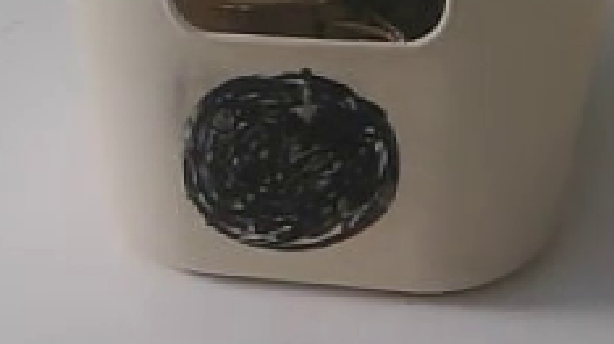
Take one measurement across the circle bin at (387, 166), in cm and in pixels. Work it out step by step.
Physical size ≈ 15.1 cm
Edge pixels: (80, 43), (596, 43)
Size in pixels = 596 − 80 = 516 px
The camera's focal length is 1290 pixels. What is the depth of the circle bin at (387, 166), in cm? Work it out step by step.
Depth = focal length × physical size / size in pixels = 1290 × 15.1 / 516 = 37.8 cm
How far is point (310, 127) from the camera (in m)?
0.38
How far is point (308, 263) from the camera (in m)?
0.42
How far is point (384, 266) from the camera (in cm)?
41.1
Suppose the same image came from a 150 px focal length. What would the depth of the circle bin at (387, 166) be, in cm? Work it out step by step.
Depth = focal length × physical size / size in pixels = 150 × 15.1 / 516 = 4.4 cm
